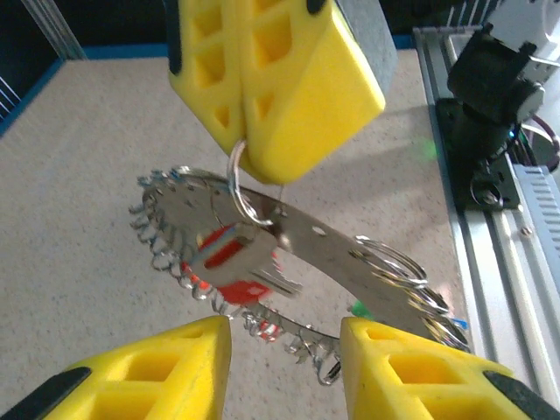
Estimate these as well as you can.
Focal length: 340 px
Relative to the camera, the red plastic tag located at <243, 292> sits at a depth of 0.12 m.
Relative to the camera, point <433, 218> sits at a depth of 0.40 m.
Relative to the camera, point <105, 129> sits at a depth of 0.56 m.
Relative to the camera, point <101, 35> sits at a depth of 0.73 m.
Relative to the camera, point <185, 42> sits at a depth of 0.09 m.
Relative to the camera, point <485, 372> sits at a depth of 0.06 m.
